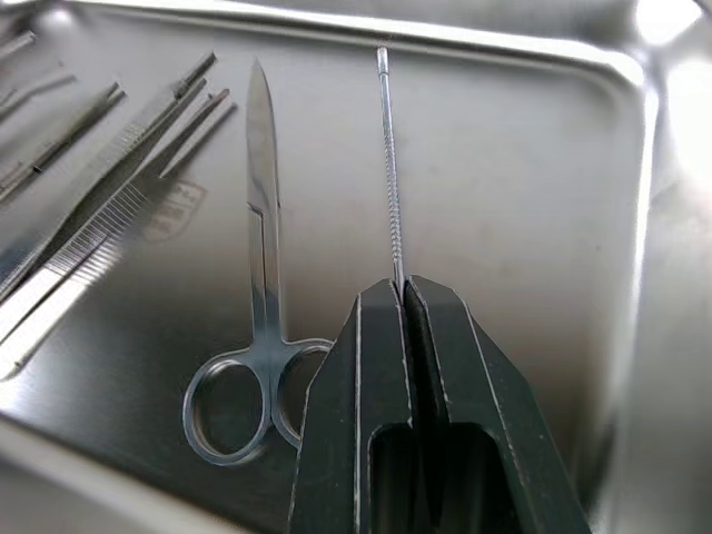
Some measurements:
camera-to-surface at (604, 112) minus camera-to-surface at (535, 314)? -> approx. 2.9 centimeters
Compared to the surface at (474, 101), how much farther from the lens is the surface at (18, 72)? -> approx. 4.7 centimeters
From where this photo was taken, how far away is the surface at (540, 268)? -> approx. 11.8 centimeters
